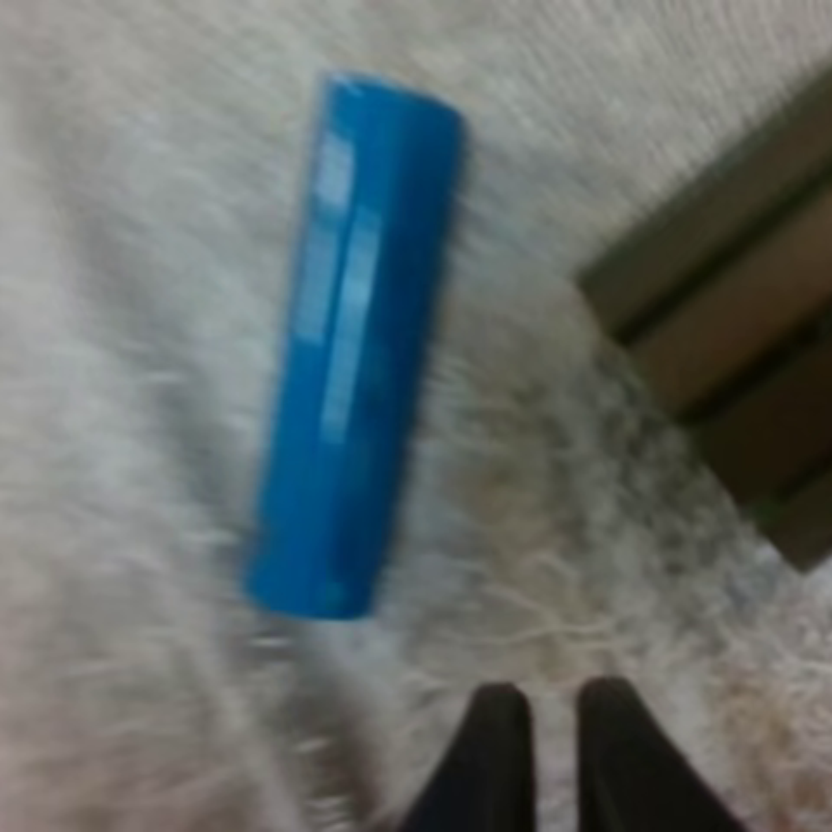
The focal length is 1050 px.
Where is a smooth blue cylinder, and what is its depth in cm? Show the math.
Pixel: (385, 163)
Endpoints: (305, 615), (398, 89)
Span in the image = √((398 − 305)² + (615 − 89)²) = 534 px
True span ≈ 6.5 cm
Distance = focal length × true span ÷ span in the image = 1050 × 6.5 ÷ 534 = 12.8 cm
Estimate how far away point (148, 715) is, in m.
0.15
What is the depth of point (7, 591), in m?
0.16
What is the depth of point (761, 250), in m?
0.09
